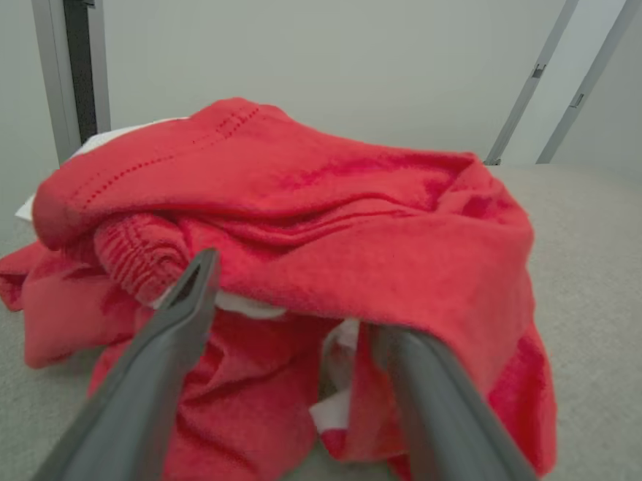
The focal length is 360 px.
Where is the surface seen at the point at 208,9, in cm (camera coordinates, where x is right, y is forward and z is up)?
(-15.8, 48.4, 32.5)

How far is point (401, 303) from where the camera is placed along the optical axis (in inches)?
3.26

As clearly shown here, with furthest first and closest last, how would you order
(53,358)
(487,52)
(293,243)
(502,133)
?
(502,133) → (487,52) → (53,358) → (293,243)

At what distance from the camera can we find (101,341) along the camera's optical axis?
0.427ft

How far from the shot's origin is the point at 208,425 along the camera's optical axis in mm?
109

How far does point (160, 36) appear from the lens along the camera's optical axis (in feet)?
1.533

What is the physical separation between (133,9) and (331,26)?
0.317 m

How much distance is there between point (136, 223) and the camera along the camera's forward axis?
4.14 inches

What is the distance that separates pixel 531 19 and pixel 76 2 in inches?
38.32

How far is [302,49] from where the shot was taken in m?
0.599

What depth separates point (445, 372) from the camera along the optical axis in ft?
0.224

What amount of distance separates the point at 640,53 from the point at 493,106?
31.9cm

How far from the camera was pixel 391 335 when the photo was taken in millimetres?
79

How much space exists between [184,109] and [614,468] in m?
0.599

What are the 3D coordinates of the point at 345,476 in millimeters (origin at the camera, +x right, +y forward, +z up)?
(10, 143, -96)

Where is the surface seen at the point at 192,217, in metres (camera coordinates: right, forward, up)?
(-0.041, 0.110, 0.007)

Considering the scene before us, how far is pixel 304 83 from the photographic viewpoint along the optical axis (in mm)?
639

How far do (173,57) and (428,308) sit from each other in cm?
54.9

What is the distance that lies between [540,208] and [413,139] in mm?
518

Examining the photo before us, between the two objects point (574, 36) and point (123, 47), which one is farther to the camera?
point (574, 36)

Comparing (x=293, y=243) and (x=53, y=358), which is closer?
(x=293, y=243)

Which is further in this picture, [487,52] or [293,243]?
[487,52]

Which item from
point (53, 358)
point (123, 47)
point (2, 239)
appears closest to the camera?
point (53, 358)
